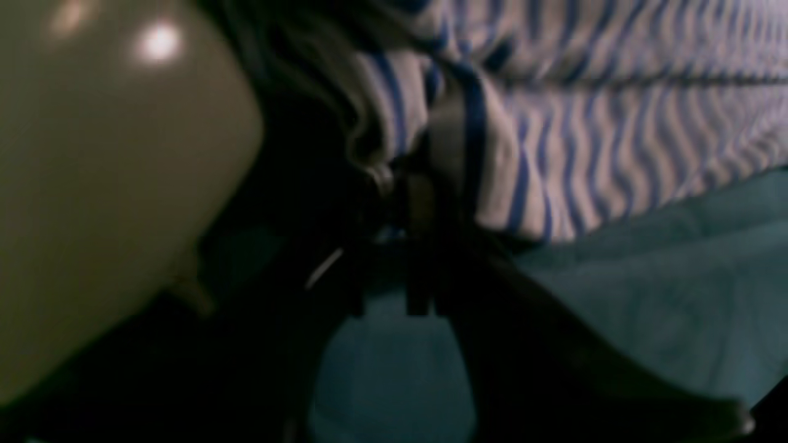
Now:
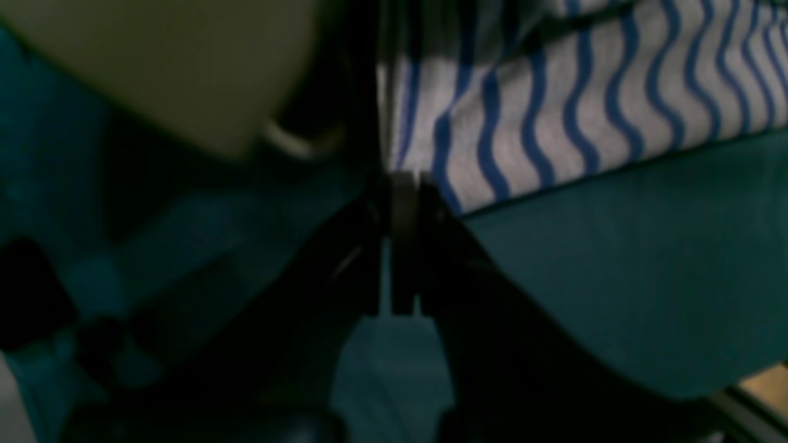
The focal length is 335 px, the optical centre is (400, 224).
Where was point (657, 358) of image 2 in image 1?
out of view
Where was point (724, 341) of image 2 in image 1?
out of view
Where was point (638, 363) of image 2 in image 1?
out of view
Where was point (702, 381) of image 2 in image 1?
out of view
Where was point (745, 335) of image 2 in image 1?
out of view
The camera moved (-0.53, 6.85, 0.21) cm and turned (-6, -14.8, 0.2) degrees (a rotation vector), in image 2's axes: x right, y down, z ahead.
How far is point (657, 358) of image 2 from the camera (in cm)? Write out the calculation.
Same point in image 1: out of view, so can't triangulate
Depth ≈ 17.3 cm
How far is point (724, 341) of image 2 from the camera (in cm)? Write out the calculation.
Same point in image 1: out of view, so can't triangulate
Depth ≈ 17.5 cm
